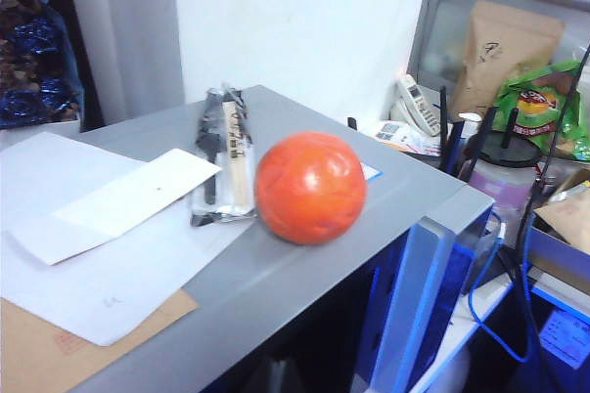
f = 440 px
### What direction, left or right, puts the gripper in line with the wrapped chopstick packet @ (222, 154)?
left

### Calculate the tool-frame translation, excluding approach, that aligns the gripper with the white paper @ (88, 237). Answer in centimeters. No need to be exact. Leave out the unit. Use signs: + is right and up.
[-14, -9]

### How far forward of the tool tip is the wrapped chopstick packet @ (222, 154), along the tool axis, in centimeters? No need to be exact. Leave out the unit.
28

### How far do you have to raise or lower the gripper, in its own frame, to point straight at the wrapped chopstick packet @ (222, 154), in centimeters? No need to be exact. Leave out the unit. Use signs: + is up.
-8

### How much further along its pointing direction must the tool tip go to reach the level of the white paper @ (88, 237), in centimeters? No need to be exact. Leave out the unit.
17

